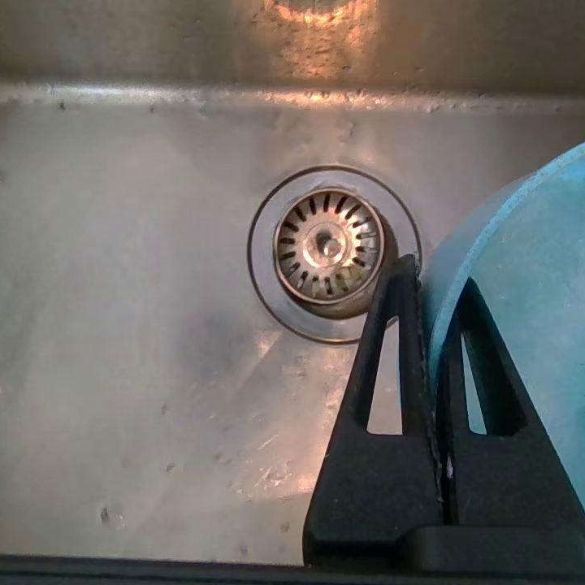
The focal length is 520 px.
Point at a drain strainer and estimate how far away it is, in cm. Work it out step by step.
Location: (334, 228)
Edges: (275, 317), (377, 182)
Size in pixels = sqrt((377 - 275)**2 + (317 - 182)**2) = 169 px
True size ~ 11.4 cm
Depth = focal length * true size / size in pixels = 520 * 11.4 / 169 = 35.1 cm
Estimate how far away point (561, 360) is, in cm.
18.7
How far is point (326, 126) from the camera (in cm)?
34.6
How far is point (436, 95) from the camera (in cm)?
36.0
